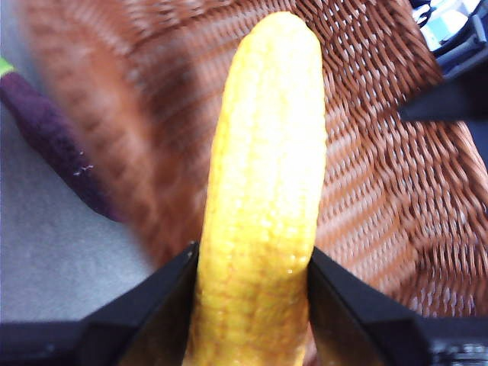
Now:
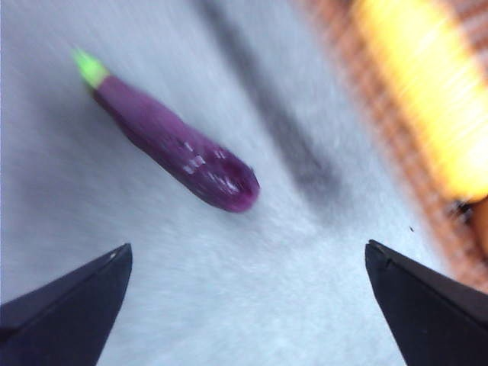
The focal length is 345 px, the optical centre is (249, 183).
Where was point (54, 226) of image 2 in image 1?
out of view
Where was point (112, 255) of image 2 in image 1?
on the gripper
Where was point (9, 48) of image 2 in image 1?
out of view
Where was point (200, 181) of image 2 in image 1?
[88, 188]
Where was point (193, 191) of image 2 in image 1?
[80, 198]
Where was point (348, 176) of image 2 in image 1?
hidden
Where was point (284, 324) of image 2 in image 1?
hidden
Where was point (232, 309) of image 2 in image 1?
hidden
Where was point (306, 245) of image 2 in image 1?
hidden
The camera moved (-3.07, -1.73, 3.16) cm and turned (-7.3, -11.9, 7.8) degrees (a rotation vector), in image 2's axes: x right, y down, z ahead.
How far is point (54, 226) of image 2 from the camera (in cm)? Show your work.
Match in image 1: out of view, so can't triangulate
Estimated depth ≈ 24.2 cm
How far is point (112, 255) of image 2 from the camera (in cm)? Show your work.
Match in image 1: it moves with the camera, so can't triangulate
Estimated depth ≈ 11.2 cm
